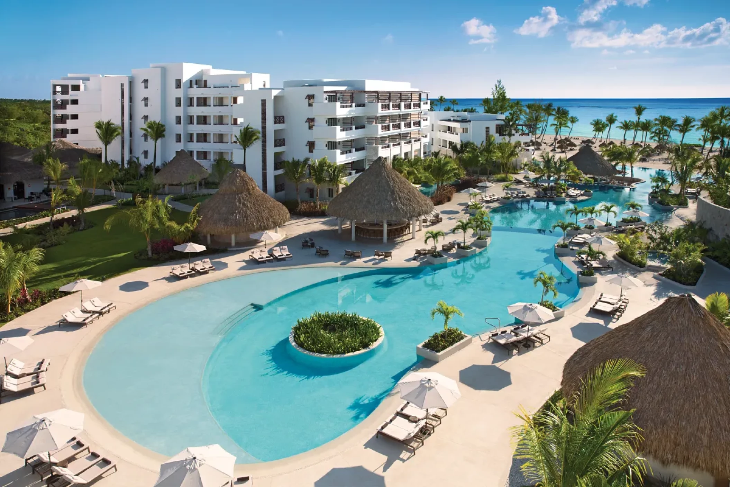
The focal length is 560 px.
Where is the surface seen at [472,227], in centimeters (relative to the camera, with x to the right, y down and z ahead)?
(673, -102, 3475)

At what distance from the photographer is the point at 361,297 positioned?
89.8 feet

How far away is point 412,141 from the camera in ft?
198

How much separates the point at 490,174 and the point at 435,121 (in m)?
16.3

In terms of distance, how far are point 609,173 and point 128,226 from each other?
45.7 metres

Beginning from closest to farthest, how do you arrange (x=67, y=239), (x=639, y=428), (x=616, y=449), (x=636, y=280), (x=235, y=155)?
(x=616, y=449) → (x=639, y=428) → (x=636, y=280) → (x=67, y=239) → (x=235, y=155)

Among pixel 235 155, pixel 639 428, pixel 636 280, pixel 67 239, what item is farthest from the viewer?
pixel 235 155

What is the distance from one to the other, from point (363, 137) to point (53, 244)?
27576 mm

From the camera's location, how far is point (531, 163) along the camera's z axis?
65.8 metres

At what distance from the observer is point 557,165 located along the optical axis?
178ft

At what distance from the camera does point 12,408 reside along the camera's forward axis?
1630cm

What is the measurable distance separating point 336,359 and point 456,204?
29875mm

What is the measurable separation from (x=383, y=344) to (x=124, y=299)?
1223 cm

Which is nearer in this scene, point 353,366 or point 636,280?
point 353,366

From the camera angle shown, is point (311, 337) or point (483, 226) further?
point (483, 226)

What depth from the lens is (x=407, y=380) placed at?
15.4 metres

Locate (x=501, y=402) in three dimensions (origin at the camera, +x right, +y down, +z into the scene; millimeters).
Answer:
(4043, 4716, 16484)

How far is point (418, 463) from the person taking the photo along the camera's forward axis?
45.0 feet

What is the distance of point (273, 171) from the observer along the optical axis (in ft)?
154

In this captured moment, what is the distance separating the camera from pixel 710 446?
12242 mm

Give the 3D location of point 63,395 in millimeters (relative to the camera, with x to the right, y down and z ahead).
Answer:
(-9284, 4692, 17109)

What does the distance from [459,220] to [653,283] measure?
11.3m

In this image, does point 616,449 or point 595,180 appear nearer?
point 616,449
